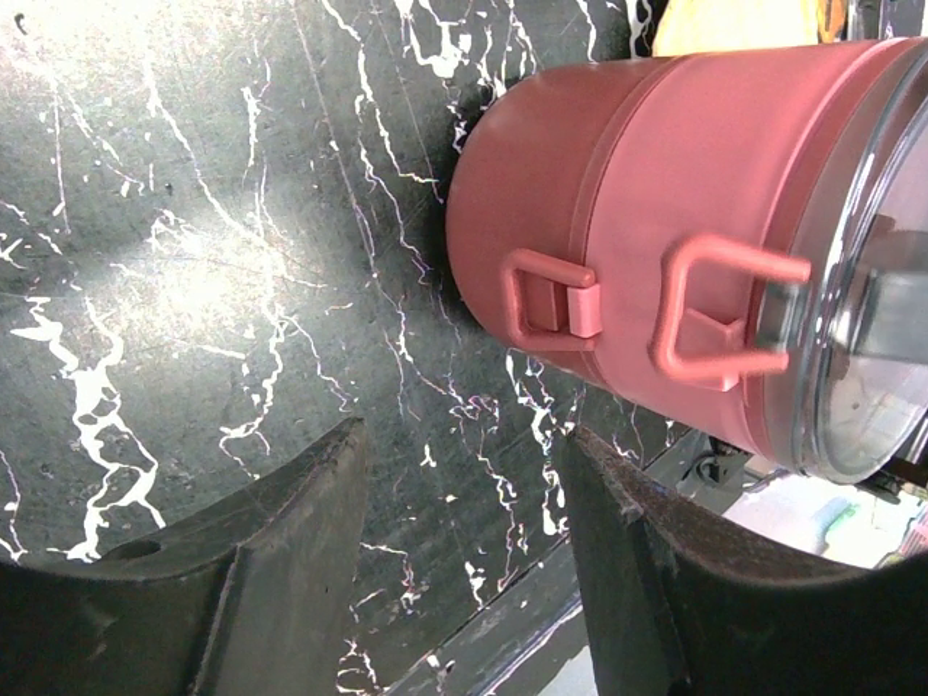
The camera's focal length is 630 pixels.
Query: Give the depth of the lid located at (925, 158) relative to the camera.
Result: Depth: 16.6 cm.
Query: Is the lid leftward or rightward of the gripper?
Result: Right, that's it.
